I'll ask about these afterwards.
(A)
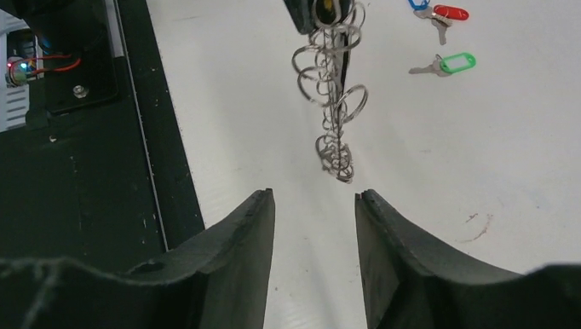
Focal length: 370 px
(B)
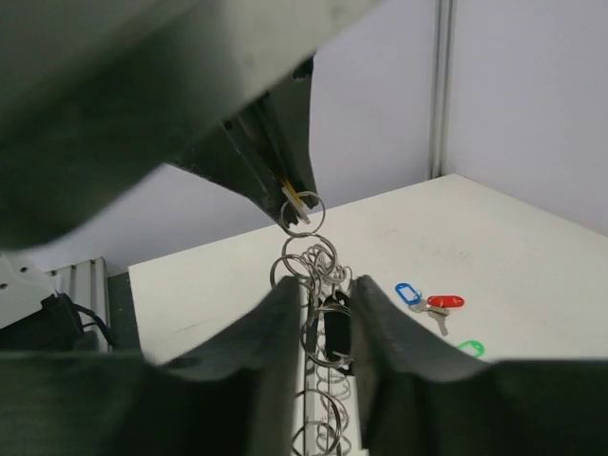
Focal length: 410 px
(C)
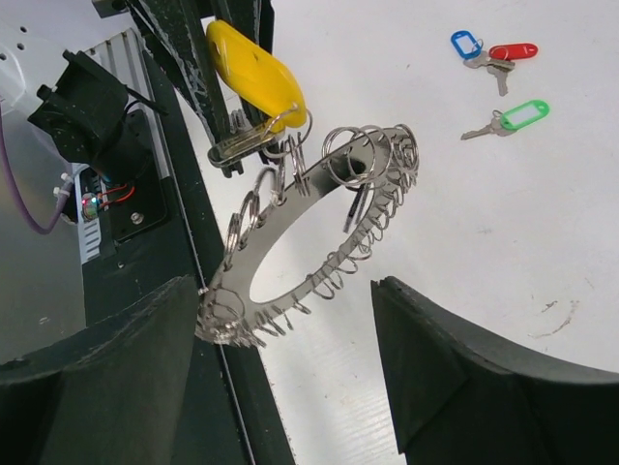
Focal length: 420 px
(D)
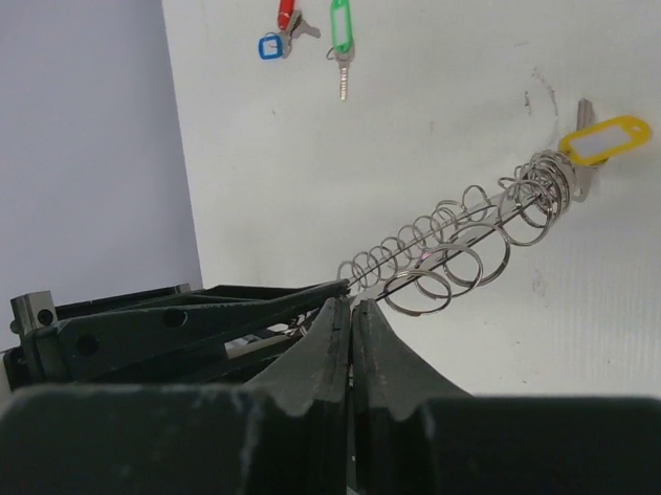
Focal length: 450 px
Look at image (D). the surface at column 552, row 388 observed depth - 29 cm
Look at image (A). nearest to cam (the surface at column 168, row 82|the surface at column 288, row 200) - the surface at column 288, row 200
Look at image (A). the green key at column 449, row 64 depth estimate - 42 cm
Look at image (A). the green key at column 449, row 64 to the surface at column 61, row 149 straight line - 42 cm
